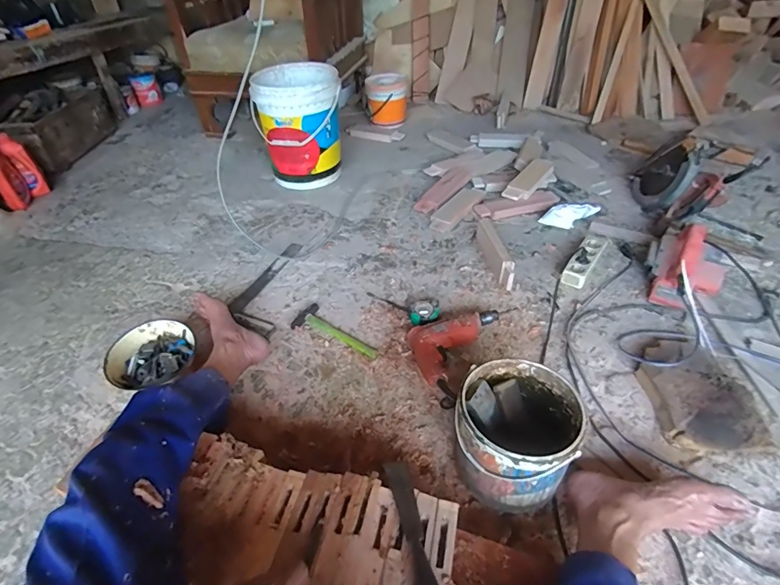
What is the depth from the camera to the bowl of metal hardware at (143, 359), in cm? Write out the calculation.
Edge pixels: (105, 355), (195, 354)
Actual size parallel to the image plane ≈ 19.9 cm
Apparent size = √((195 − 105)² + (355 − 354)²) = 90 px
Focal length ≈ 420 px
Distance = focal length × actual size / apparent size = 420 × 19.9 / 90 = 92.9 cm
